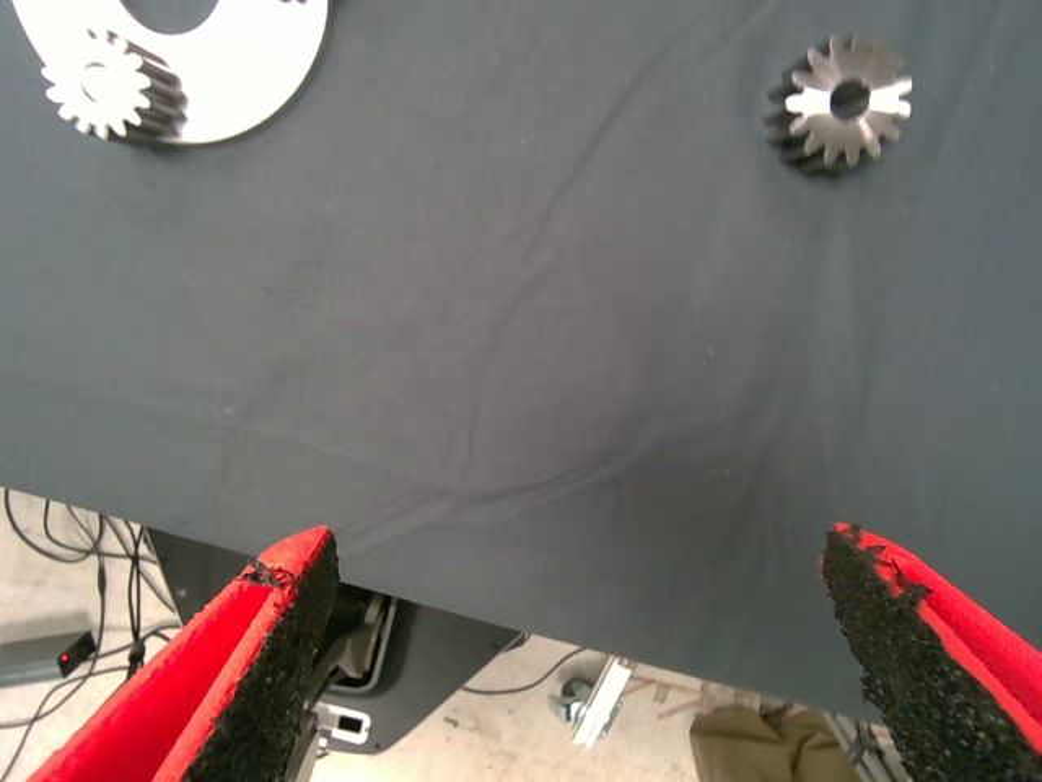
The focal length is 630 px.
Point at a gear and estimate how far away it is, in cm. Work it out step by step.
Pixel: (114, 88)
Opposite edges: (90, 133), (139, 47)
Size in the image = √((139 - 90)² + (133 - 47)²) = 99 px
Physical size ≈ 4.0 cm
Depth = focal length · physical size / size in the image = 630 · 4.0 / 99 = 25.5 cm
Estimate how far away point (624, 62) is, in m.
0.27
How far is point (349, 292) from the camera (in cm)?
28.9
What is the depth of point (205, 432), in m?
0.30
